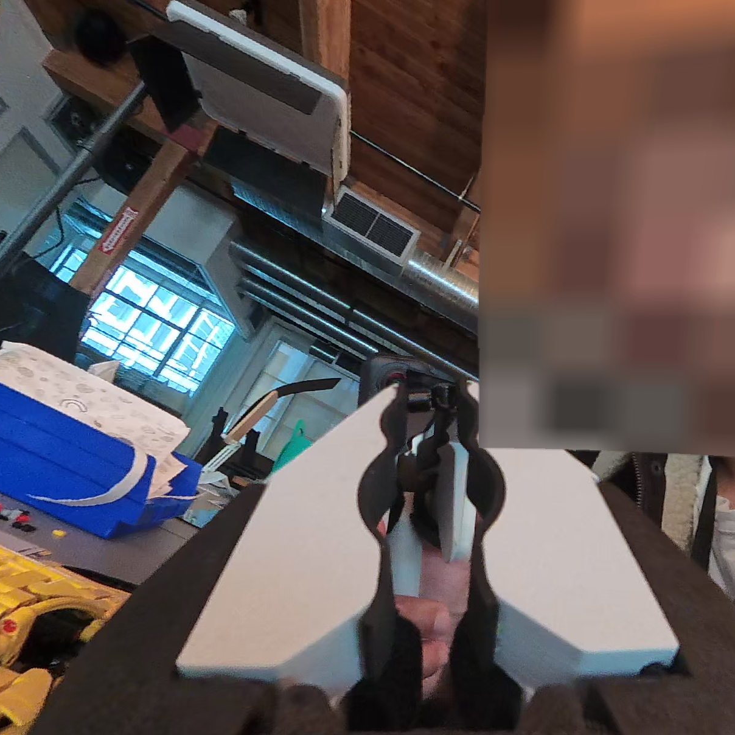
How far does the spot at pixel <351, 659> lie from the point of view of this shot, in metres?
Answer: Approximately 0.06 m.
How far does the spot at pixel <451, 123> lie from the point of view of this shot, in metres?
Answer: Approximately 3.65 m.
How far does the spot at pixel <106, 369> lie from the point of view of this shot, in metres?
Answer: Approximately 0.78 m.
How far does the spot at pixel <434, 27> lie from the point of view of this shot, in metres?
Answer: Approximately 3.13 m.
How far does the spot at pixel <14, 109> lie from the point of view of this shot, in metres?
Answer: Approximately 4.98 m.
